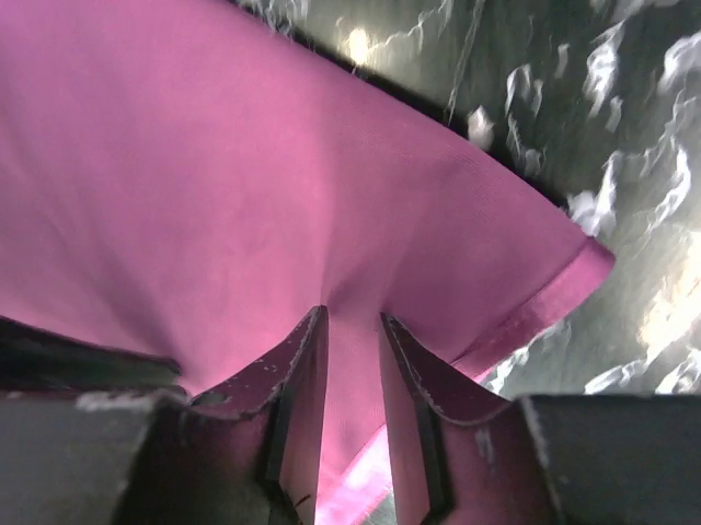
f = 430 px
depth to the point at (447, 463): 2.0 in
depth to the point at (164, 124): 5.7 in
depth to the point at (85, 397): 1.4 in
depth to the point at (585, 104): 4.0 in
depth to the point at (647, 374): 5.0 in
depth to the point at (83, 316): 8.2 in
